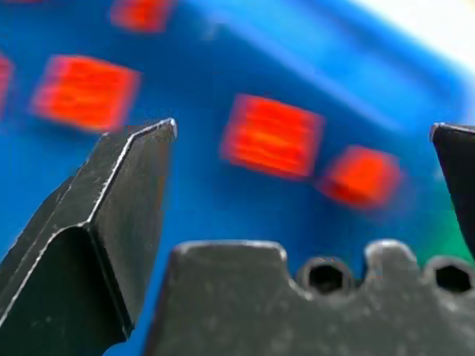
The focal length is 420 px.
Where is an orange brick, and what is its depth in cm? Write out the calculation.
Position in the image: (272, 136)
Edges: (227, 125), (316, 148)
Size in pixels = √((316 - 227)² + (148 - 125)²) = 92 px
Physical size ≈ 4.3 cm
Distance = focal length · physical size / size in pixels = 420 · 4.3 / 92 = 19.6 cm
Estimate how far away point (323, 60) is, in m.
0.214
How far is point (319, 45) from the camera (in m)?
0.216
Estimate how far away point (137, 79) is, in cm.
19.7
